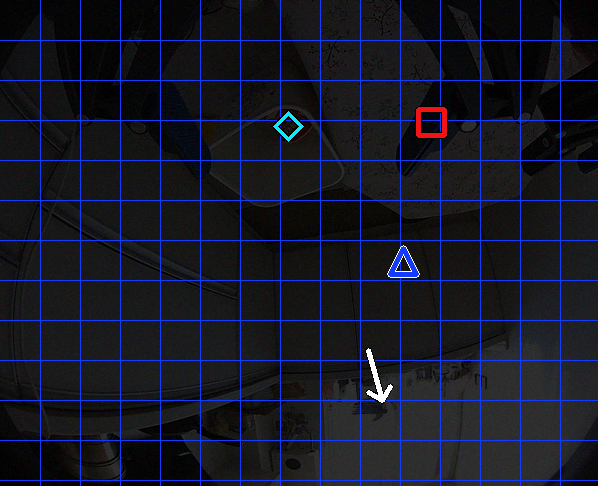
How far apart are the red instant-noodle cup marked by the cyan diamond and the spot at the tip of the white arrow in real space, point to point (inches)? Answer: ~57.6 inches
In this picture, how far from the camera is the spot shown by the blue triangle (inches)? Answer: ~43.3 inches
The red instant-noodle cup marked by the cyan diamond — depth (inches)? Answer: ~19.1 inches
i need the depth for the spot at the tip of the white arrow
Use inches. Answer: ~42.4 inches
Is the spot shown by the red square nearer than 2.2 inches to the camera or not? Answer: no
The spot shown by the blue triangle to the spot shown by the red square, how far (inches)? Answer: ~44.9 inches
